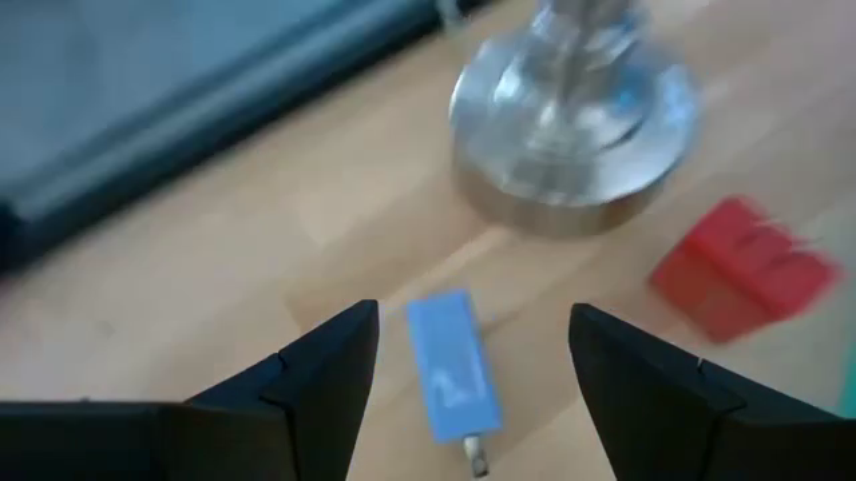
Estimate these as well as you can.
- If I stand where the camera is, which way do I move my hand to go from the blue plug block located at <459, 394> to the red block located at <741, 275>, right or left? Format: JSON
- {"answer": "right"}
- Rotate the picture 90 degrees anticlockwise: which edge, bottom or top, is the red block located at <741, 275> now closer to? Format: JSON
- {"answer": "top"}
- Rotating the picture 90 degrees counterclockwise, which would sit farther left, the red block located at <741, 275> or the blue plug block located at <459, 394>? Format: JSON
- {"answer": "the red block"}
